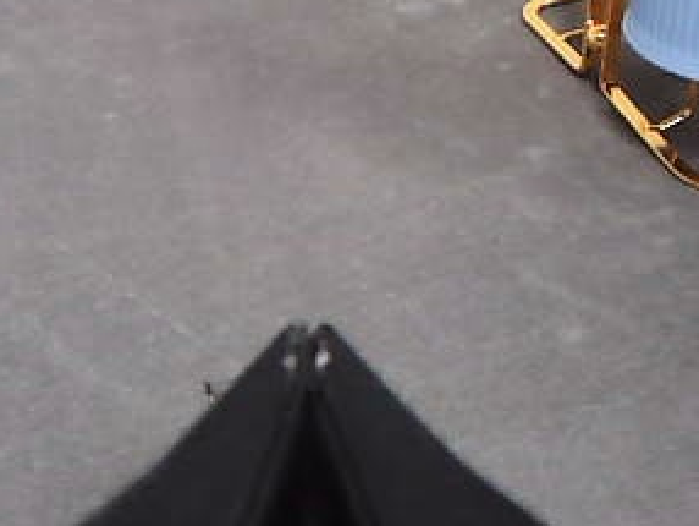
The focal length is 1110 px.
### What's the spatial distance between pixel 543,419 and pixel 133,108 in millimeters?
185mm

### From this vantage point, how far off is pixel 543,419 in millimeters?
273mm

### Compute the depth of pixel 614,167 in camera coordinates. [millimeters]
344mm

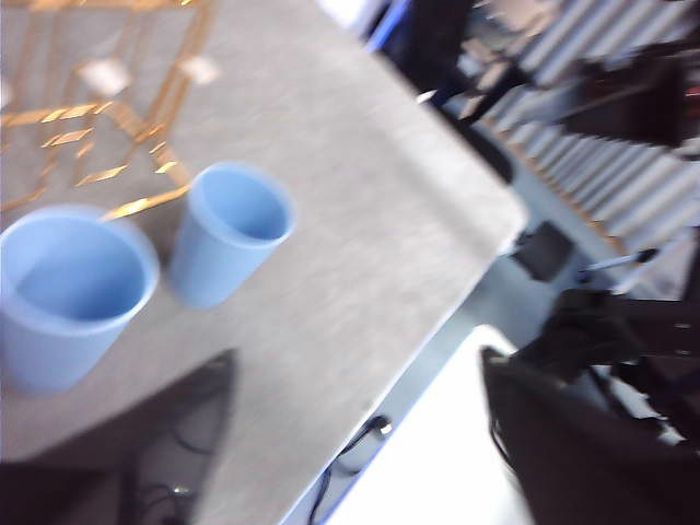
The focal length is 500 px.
### What's the spatial distance between pixel 83,316 and the rack at 98,119 in millimeters?
241mm

### From this vantage point, how far off is the rack at 98,119 in millimeters?
504mm

### Compute the depth of pixel 83,316 in camera coordinates. [millimeters]
360mm

